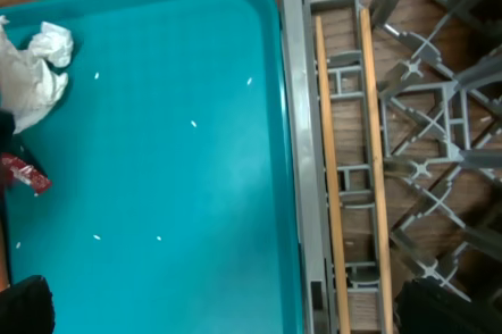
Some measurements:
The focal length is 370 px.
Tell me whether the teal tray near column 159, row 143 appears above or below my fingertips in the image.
The teal tray near column 159, row 143 appears above the fingertips in the image.
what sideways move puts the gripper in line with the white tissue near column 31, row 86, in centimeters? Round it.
Estimate: 16 centimeters left.
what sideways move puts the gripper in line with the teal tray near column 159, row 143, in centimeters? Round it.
Estimate: 6 centimeters left.
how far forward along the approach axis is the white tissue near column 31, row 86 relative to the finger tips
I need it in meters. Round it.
Roughly 0.23 meters ahead of the tips.
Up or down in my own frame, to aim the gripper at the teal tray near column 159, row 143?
Move down.
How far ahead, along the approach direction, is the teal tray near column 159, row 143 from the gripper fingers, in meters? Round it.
0.22 meters or so.
